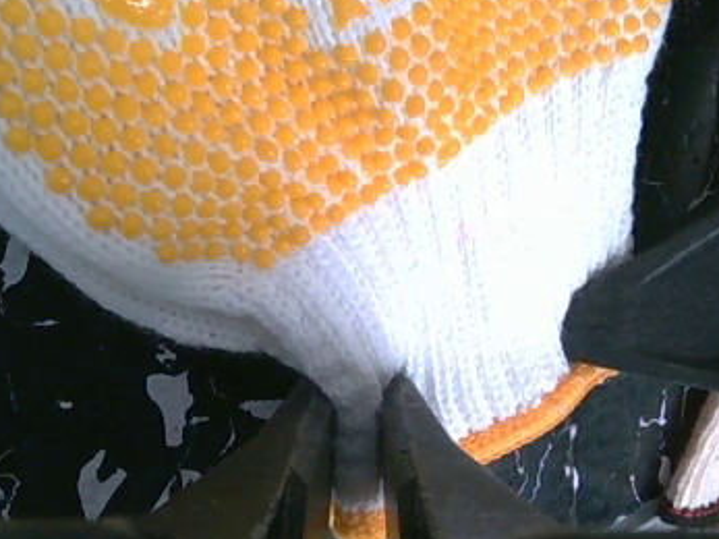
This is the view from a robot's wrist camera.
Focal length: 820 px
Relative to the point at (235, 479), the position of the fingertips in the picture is higher.
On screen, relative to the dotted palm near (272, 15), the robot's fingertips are lower.
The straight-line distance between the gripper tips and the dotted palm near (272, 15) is 7 cm.
